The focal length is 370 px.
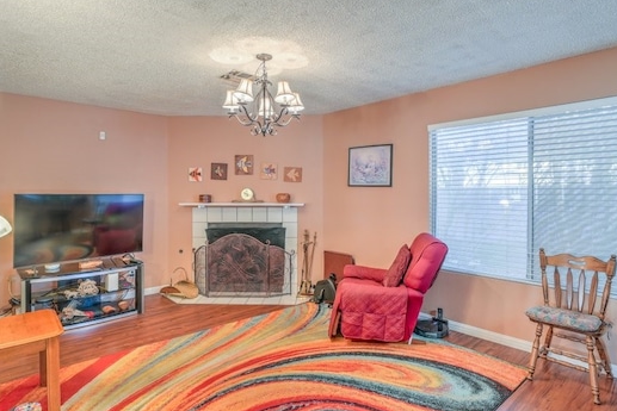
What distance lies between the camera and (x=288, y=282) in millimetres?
5055

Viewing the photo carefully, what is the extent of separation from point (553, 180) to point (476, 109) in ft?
3.11

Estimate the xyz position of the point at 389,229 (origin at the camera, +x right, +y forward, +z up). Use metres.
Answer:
(0.95, 4.36, -0.28)

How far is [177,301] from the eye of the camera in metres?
4.65

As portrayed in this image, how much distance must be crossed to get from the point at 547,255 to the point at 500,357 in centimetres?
94

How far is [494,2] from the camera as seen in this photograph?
2107 mm

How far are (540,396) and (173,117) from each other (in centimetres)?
493

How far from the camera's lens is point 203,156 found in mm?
5091

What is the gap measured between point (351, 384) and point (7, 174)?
4029 millimetres

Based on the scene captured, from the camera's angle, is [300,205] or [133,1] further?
[300,205]

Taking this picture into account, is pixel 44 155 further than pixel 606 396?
Yes

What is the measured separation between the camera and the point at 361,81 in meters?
3.56

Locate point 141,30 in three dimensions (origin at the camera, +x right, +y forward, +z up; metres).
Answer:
(-1.10, 2.40, 1.15)

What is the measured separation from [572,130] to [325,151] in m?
2.84

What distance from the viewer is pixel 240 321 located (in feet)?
13.0

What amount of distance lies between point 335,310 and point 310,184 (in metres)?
2.19

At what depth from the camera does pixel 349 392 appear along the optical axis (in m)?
2.54

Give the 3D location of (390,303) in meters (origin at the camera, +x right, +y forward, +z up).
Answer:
(0.70, 3.19, -0.84)

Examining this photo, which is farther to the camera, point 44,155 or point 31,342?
point 44,155

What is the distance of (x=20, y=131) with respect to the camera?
3.97m

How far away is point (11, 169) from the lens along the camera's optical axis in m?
3.91

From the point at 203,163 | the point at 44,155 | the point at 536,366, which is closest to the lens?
the point at 536,366

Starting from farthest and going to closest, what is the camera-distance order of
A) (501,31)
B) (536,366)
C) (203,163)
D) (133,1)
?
1. (203,163)
2. (536,366)
3. (501,31)
4. (133,1)
